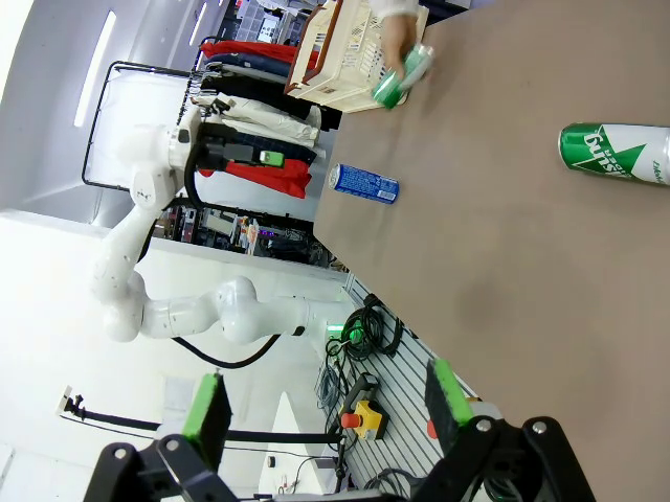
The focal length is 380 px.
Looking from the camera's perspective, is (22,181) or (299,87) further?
(22,181)

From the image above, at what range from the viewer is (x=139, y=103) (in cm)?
237.7

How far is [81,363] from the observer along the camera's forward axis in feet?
6.104

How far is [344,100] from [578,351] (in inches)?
32.46

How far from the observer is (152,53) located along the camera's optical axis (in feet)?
13.568

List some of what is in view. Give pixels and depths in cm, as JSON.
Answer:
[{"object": "black clothes rail", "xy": [147, 67], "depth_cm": 234.1}, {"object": "ceiling light strip", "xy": [103, 45], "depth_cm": 249.6}]

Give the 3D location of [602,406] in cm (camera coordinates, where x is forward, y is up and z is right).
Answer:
(27.8, -14.3, 25.8)

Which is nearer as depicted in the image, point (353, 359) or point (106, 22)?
point (353, 359)

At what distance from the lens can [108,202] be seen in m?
3.981

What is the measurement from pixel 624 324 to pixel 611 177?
0.477ft

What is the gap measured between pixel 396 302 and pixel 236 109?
161.5 centimetres

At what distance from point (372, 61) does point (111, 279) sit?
73.3 centimetres

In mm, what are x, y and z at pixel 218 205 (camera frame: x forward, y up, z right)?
(2739, 402, -883)

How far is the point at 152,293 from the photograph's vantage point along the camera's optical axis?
1956mm

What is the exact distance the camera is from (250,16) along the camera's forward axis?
7228 millimetres

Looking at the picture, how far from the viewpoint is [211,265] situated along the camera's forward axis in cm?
205.4

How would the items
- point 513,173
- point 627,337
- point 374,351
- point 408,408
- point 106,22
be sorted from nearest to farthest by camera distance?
point 627,337
point 513,173
point 408,408
point 374,351
point 106,22

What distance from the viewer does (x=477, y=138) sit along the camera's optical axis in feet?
1.723
